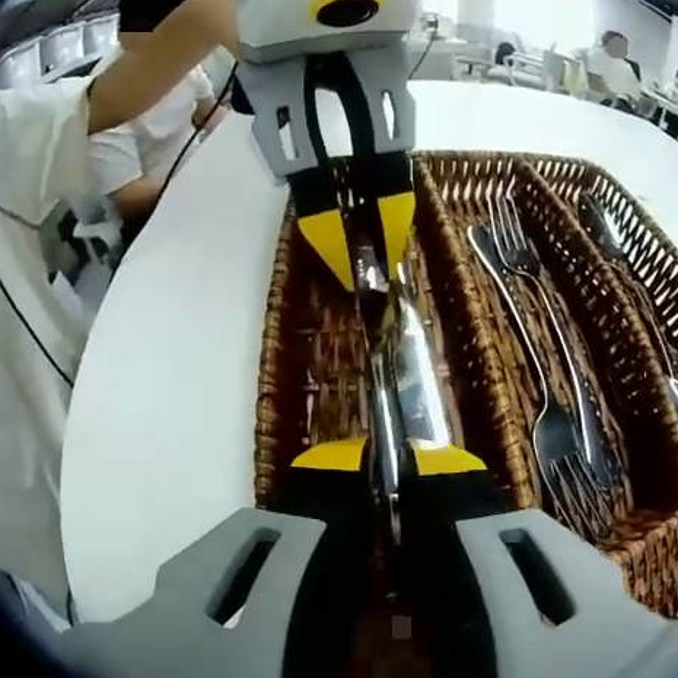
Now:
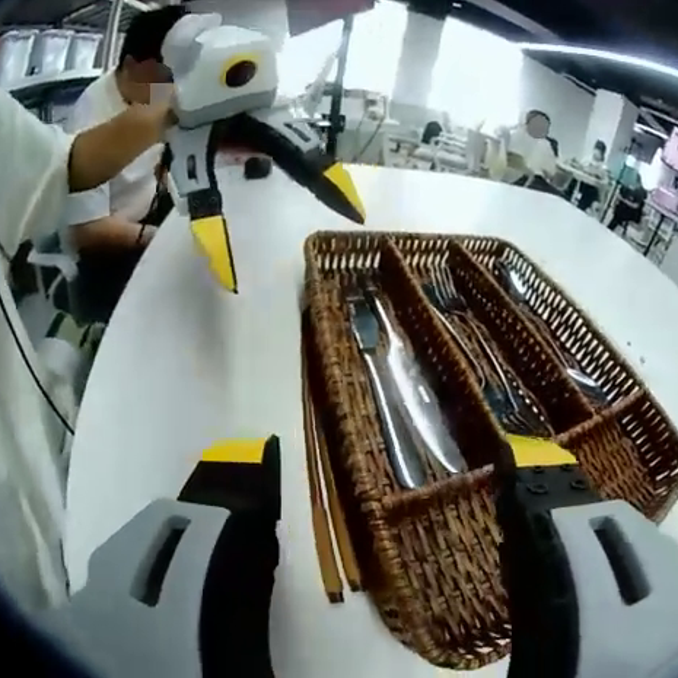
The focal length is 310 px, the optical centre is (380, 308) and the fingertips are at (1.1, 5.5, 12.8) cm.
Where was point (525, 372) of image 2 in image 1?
[614, 386]
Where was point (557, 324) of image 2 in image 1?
[664, 299]
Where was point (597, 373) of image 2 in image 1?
out of view
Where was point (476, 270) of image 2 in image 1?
[554, 207]
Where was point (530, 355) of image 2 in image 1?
[625, 356]
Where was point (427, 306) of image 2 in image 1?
[467, 269]
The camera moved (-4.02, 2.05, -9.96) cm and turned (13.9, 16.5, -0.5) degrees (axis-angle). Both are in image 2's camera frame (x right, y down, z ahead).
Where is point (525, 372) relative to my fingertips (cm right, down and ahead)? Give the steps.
Same point in image 1: (614, 386)
Lens distortion: large, but it mostly cancels out here
Corrected for the turn = (614, 386) rotated by (-13.9, -16.5, 0.5) degrees = (508, 455)
Parallax in y = 455 - 372 = 83 px
Pixels from centre = 455 - 308 = 147 px
Depth = (focal length * move down - pixels from centre * move ahead) / parallax = (310 * 2.05 - 147 * (-9.96)) / 83 = (635.5 - (-1464.12)) / 83 = 2099.62 / 83 = 25.3 cm
Right of the camera ~ 13.0 cm
Down from the camera ~ 5.8 cm
From the fingertips = (right, down, depth) - fingertips = (13.0, 5.8, 25.3) - (1.1, 5.5, 12.8) = (11.9, 0.3, 12.5) cm
Between the fingers? no
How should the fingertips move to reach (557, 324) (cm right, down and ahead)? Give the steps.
Same point in image 1: (664, 299)
Lens distortion: too large to triangulate
Estimated depth ~ 30.0 cm
Right of the camera ~ 19.4 cm
Down from the camera ~ 1.7 cm
From the fingertips = (right, down, depth) - fingertips = (19.4, 1.7, 30.0) - (1.1, 5.5, 12.8) = (18.3, -3.8, 17.2) cm
Between the fingers? no
